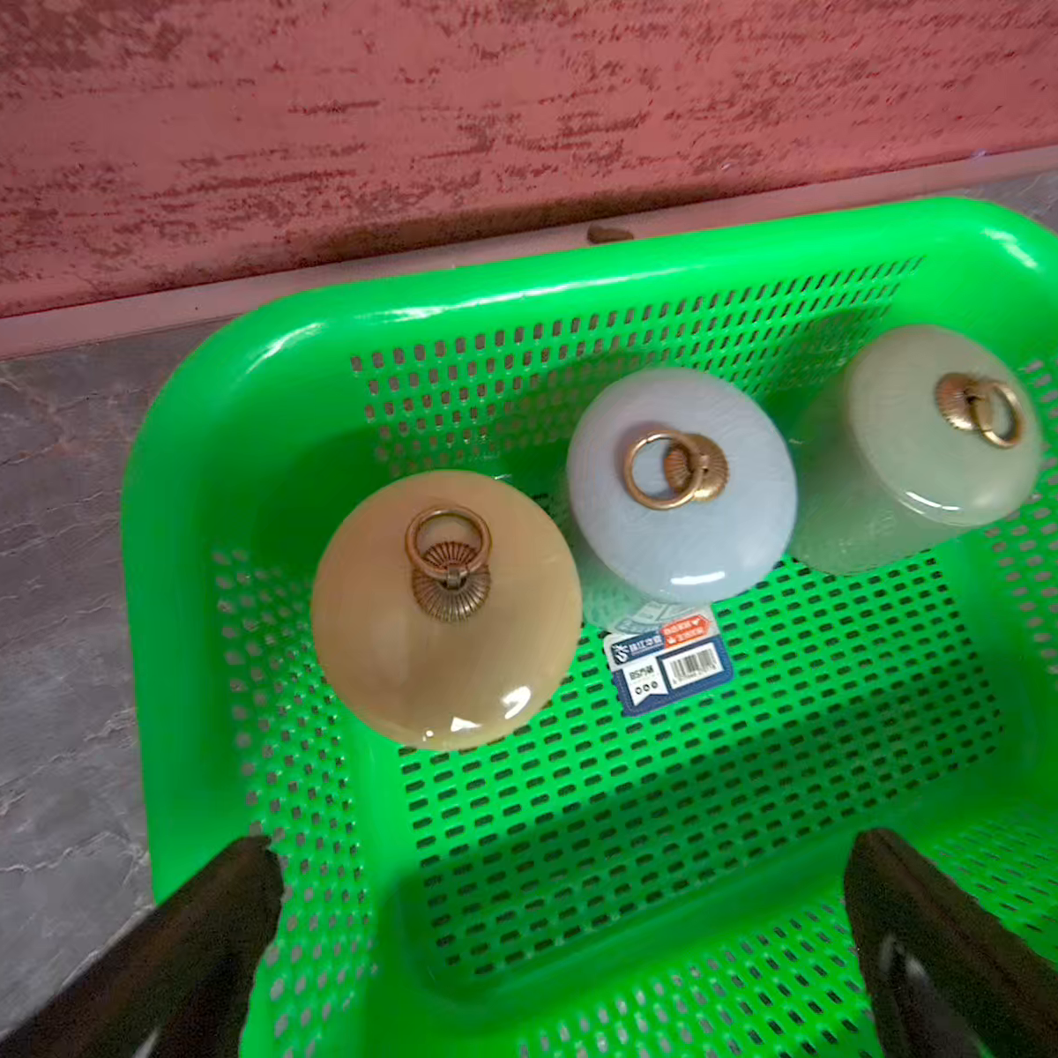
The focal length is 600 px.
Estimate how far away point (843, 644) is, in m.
0.285
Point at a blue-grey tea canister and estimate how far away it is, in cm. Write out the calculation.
Location: (681, 512)
Opposite edges: (641, 371), (722, 599)
Apparent span = √((722 − 641)² + (599 − 371)²) = 242 px
Real span ≈ 7.7 cm
Distance from the camera = focal length × real span / apparent span = 600 × 7.7 / 242 = 19.1 cm
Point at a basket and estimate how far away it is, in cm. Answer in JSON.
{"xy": [637, 275], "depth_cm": 21.4}
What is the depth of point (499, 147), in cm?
30.2
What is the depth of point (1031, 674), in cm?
28.8
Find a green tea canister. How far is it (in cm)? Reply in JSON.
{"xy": [912, 450], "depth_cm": 21.5}
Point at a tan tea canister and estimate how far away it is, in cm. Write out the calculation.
Location: (446, 633)
Opposite edges: (446, 471), (446, 750)
Apparent span = 750 − 471 = 279 px
Real span ≈ 7.7 cm
Distance from the camera = focal length × real span / apparent span = 600 × 7.7 / 279 = 16.6 cm
